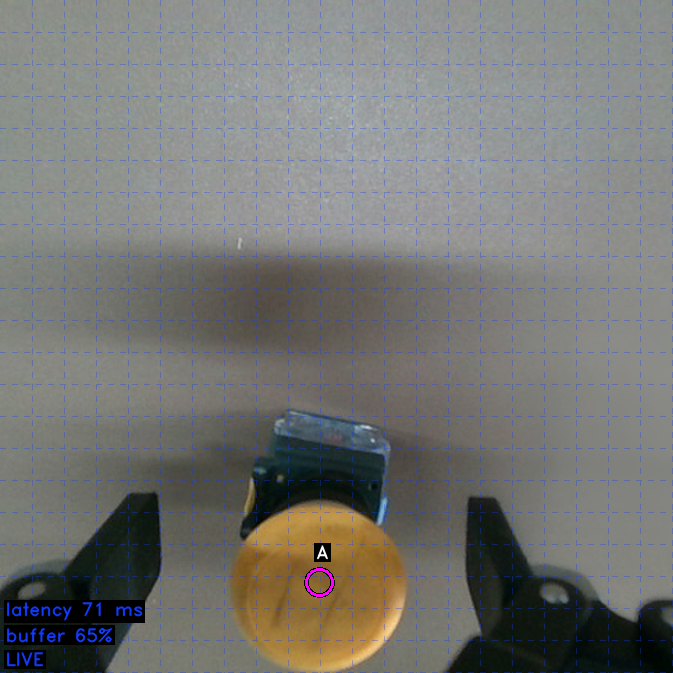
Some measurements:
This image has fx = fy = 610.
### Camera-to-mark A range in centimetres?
13.0 centimeters

